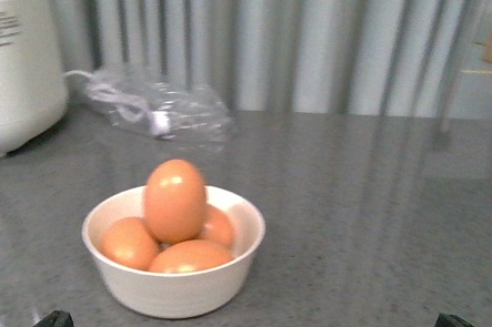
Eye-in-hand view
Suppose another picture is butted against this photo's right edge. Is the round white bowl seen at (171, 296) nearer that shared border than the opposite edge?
no
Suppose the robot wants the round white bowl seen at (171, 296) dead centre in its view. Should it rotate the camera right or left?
left
